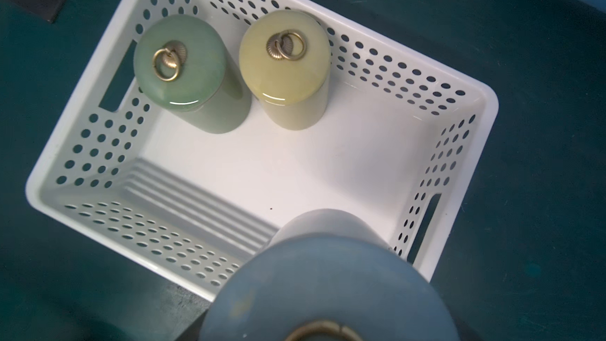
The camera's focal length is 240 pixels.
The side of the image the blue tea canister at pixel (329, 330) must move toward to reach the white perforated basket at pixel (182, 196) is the left.
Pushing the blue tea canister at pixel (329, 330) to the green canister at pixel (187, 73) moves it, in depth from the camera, farther
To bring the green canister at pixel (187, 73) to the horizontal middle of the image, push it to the right.
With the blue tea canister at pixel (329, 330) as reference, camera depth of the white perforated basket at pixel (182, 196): farther.
